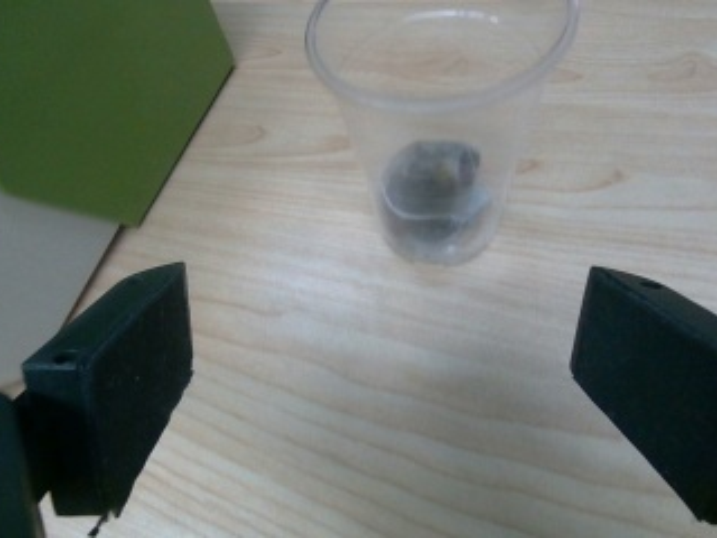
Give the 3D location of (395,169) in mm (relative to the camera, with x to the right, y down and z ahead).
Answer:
(10, -28, 139)

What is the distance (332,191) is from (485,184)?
3.61 inches

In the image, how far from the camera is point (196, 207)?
233 mm

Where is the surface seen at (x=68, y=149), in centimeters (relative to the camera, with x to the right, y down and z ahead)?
(-11.4, -4.7, 18.4)

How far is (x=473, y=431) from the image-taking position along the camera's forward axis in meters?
0.17

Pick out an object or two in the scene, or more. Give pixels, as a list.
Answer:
- clear cup (442,124)

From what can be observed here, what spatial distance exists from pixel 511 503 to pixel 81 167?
20.1cm

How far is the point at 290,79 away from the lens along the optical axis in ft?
0.89

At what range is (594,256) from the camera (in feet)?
0.62

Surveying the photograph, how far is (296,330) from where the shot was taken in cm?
19.3

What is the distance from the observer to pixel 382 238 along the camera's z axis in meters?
0.21

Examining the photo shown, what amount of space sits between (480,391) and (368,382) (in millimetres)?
39

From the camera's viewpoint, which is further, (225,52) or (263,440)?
(225,52)

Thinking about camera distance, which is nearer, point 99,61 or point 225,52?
point 99,61

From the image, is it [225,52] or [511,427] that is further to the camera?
[225,52]

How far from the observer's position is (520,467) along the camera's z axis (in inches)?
6.24

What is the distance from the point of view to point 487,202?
0.16 meters

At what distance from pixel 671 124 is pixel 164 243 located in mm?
231
